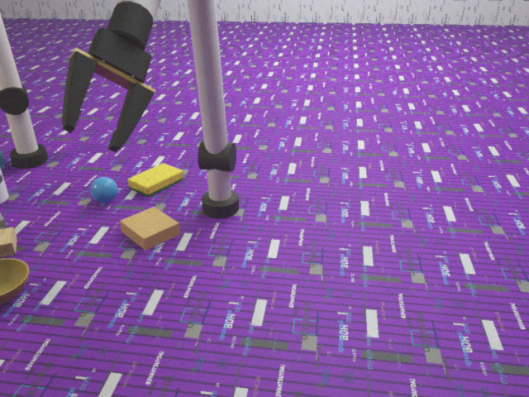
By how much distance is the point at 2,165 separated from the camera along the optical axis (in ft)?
4.001

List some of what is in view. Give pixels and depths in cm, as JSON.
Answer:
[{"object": "sponge", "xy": [155, 179], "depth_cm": 110.2}, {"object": "box", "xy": [150, 227], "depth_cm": 92.5}]

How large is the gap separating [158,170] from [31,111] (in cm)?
73.2

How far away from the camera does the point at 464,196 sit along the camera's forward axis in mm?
1073

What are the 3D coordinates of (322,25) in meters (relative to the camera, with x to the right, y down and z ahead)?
(0.353, -1.048, 2.931)

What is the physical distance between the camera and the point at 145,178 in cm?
111.0

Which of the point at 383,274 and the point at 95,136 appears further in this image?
the point at 95,136

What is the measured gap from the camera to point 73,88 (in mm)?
489

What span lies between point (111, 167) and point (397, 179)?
70.4 cm

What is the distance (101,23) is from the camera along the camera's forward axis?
3066mm

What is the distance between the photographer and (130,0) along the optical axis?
21.52 inches

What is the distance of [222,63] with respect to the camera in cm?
214.2

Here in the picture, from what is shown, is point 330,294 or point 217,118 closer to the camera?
point 330,294

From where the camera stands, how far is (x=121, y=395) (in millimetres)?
626

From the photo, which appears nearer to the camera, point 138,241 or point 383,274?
point 383,274

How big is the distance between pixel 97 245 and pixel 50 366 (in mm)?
293

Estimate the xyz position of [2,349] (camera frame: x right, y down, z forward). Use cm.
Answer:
(-37.8, 21.7, 69.7)

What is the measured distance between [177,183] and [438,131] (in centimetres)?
77.6
